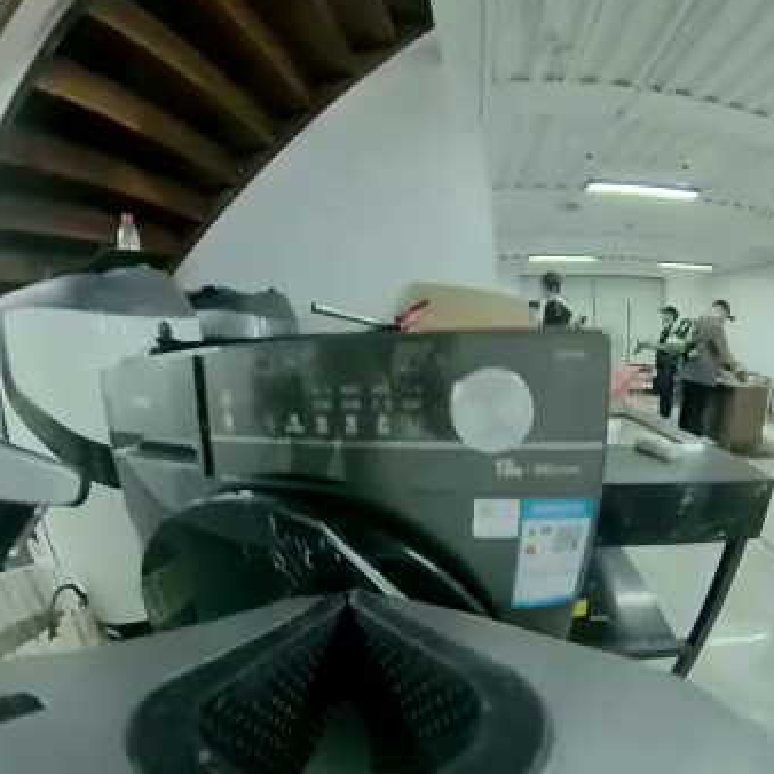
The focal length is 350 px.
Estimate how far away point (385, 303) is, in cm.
167.9
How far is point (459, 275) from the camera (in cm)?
159.3
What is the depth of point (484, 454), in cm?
27.9
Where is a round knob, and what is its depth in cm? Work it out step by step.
Pixel: (486, 408)
Endpoints: (491, 367), (491, 452)
Apparent span = 452 - 367 = 85 px
Physical span: about 6.6 cm
Depth = focal length * physical span / apparent span = 350 * 6.6 / 85 = 27.2 cm
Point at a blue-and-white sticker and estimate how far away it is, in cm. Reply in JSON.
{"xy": [546, 546], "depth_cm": 27.7}
